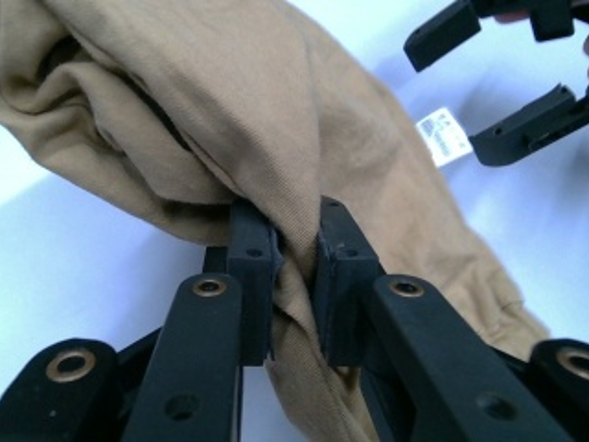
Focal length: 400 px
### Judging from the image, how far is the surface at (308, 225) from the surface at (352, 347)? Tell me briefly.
The Euclidean distance from the surface at (308, 225) to the surface at (352, 347) measures 1.1 inches.

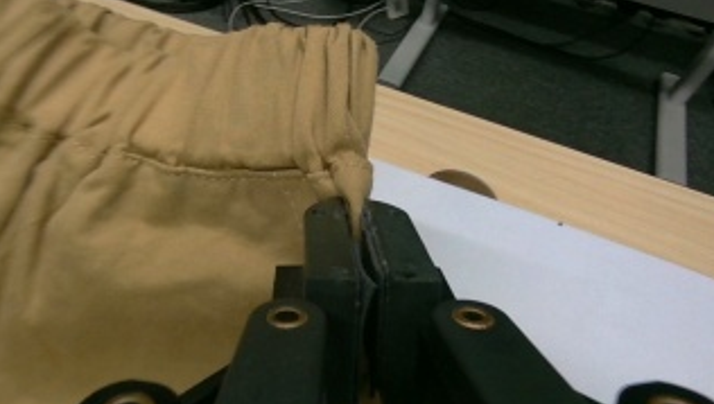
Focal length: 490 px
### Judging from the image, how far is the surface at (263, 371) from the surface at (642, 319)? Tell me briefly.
The Euclidean distance from the surface at (263, 371) to the surface at (642, 319) measures 9.9 inches.

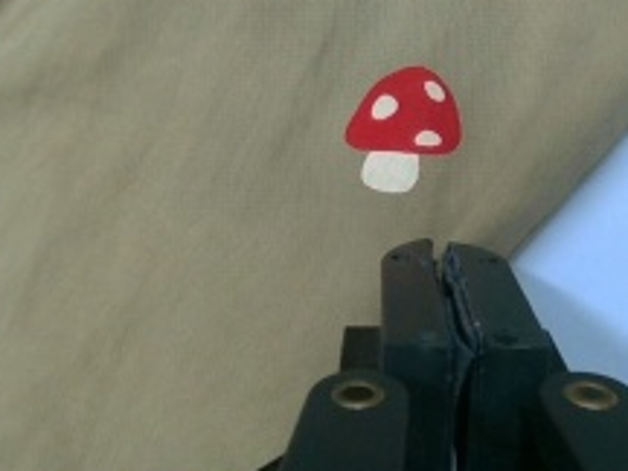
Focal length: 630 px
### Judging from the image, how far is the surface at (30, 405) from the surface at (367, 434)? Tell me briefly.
The Euclidean distance from the surface at (30, 405) to the surface at (367, 434) measures 2.7 inches.

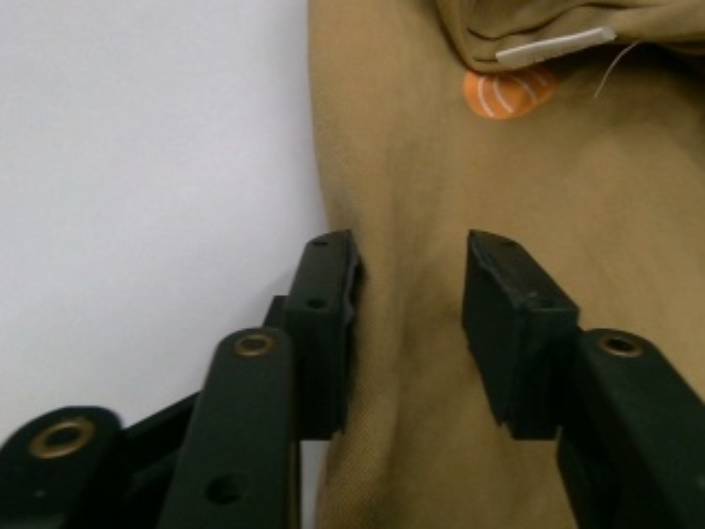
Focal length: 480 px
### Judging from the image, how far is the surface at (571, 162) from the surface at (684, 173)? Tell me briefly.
The Euclidean distance from the surface at (571, 162) to the surface at (684, 173) measures 1.3 inches.

